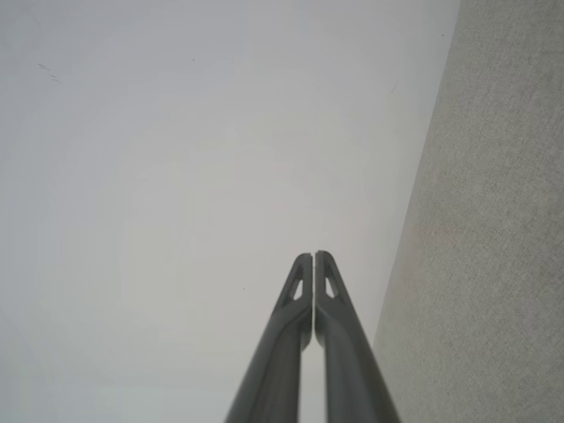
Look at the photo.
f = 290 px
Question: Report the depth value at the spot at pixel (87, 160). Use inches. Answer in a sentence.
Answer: The z-distance from the camera to the spot at pixel (87, 160) is 22.1 inches.

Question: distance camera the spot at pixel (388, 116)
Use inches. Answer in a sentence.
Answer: The spot at pixel (388, 116) sits 21.3 inches from the camera.

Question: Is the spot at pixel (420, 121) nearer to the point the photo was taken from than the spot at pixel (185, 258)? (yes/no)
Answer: yes

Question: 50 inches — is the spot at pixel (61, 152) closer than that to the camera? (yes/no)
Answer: yes

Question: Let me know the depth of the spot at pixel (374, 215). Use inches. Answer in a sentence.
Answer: The photo places the spot at pixel (374, 215) at a depth of 23.7 inches.

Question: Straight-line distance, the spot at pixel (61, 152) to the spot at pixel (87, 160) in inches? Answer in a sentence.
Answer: The Euclidean distance from the spot at pixel (61, 152) to the spot at pixel (87, 160) measures 1.7 inches.

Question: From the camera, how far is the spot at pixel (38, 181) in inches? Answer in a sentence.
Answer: The estimated depth of the spot at pixel (38, 181) from the camera is 22.7 inches.

